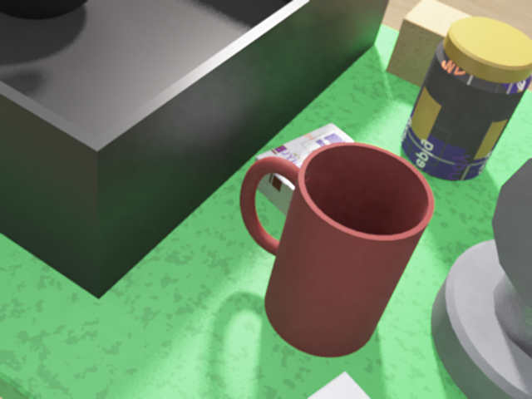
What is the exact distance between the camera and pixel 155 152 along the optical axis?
0.375m

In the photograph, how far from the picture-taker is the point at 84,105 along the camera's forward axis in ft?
1.721

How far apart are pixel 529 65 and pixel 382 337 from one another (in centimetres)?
21.5

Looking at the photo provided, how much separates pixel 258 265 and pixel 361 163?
0.105 metres

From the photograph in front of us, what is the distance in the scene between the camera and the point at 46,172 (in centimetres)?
35.7

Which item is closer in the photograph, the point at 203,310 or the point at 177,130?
the point at 177,130

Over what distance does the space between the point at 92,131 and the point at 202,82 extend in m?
0.155

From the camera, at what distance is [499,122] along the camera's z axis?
1.621 ft

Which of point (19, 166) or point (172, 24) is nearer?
point (19, 166)

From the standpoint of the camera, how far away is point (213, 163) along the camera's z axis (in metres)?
0.456

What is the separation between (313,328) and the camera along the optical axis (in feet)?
1.265

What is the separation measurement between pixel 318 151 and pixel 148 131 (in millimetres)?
92

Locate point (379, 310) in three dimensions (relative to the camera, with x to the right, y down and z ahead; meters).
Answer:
(0.065, 0.063, 0.384)

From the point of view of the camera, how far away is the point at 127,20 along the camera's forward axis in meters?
0.619

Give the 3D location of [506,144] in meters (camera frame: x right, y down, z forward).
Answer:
(0.210, -0.048, 0.588)

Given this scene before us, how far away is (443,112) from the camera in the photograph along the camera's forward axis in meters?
0.496

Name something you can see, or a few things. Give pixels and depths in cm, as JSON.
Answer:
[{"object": "jar", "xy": [467, 98], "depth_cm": 47.9}]

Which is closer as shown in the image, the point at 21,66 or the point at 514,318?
the point at 514,318
